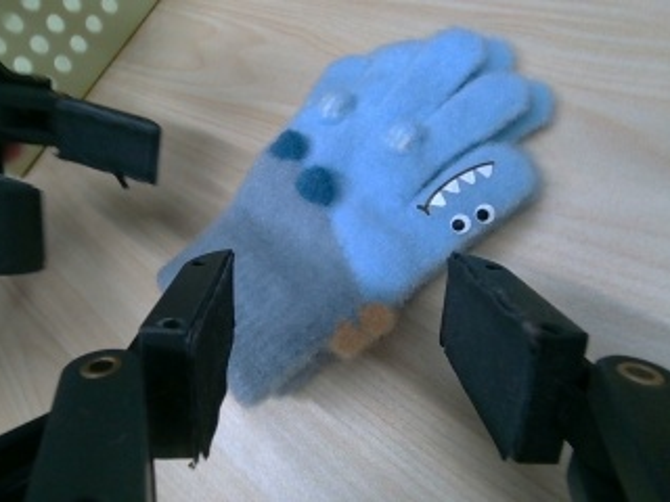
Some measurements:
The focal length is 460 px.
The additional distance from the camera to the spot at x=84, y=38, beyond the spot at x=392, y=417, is 12.2 cm.
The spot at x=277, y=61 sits 21.0 cm from the camera.
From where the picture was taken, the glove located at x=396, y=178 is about 14.5 cm away.
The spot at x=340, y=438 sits 13.4 cm from the camera.
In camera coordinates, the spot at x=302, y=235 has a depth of 14.2 cm.
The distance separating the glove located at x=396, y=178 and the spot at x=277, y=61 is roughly 10.4 cm.
